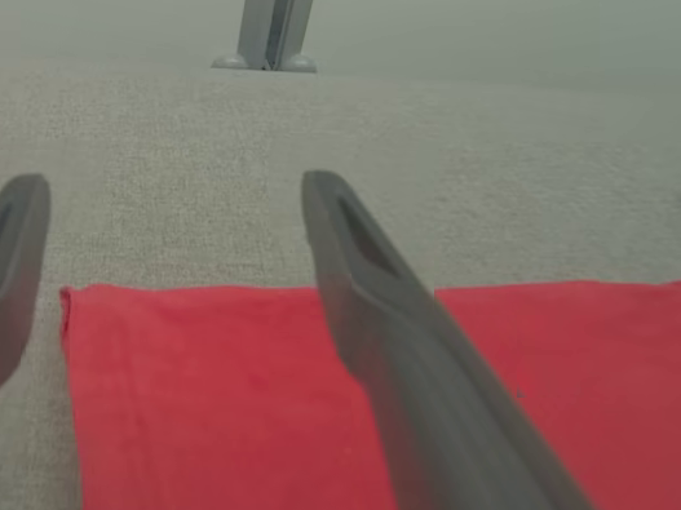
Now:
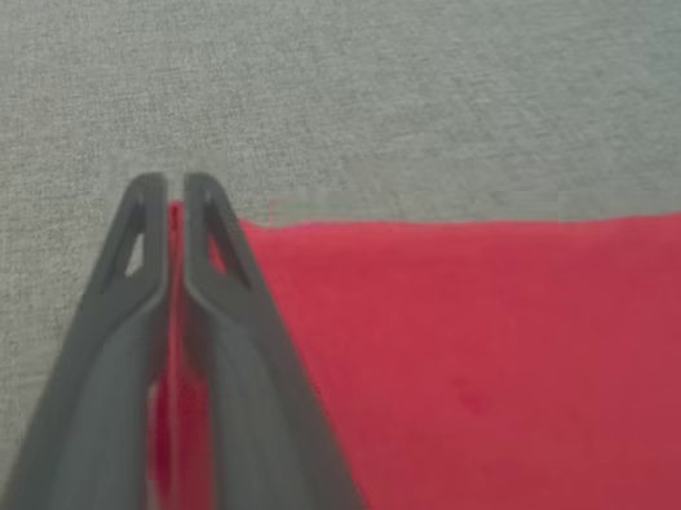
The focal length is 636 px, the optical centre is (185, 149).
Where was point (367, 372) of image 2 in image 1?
[237, 342]
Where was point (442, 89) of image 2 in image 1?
hidden
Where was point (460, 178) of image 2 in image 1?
hidden
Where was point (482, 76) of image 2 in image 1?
[359, 190]
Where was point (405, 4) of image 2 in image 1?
[315, 143]
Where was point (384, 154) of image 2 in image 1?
[278, 225]
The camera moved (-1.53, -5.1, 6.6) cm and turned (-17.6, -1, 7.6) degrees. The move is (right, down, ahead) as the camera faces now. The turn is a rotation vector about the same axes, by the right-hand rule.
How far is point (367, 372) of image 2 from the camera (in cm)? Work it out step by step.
Match in image 1: (237, 342)
Lens distortion: small
Without the rotation = (237, 342) rotated by (17.6, 1, -7.6) degrees = (257, 133)
Shift in y = 133 - 372 = -239 px
Pixels from centre = 133 - 149 = -16 px
Depth = (focal length × move down - pixels from centre × move ahead) / shift = (636 × (-5.1) - (-16) × 6.6) / (-239) = (-3243.6 - (-105.6)) / (-239) = -3138 / (-239) = 13.1 cm
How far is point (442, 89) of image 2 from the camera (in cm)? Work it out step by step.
Match in image 1: hidden, so can't triangulate
Depth by eye ≈ 18.4 cm
